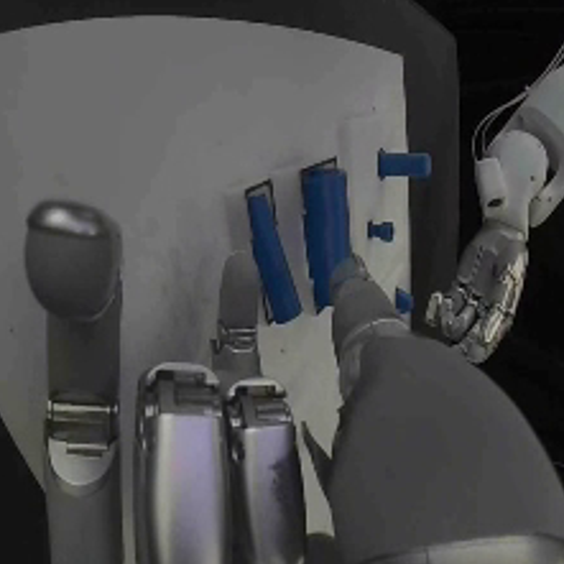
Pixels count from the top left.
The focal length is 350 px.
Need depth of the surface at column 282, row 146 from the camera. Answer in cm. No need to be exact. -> It's roughly 19cm from the lens.
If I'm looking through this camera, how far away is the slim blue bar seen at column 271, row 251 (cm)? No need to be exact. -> I'd say 16cm.
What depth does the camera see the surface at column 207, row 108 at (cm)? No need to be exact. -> Depth: 14cm.
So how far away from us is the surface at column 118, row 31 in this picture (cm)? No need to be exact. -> Somewhere near 11cm.
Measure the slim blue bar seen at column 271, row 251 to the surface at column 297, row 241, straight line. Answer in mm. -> They're about 25mm apart.
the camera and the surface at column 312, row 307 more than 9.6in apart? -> no
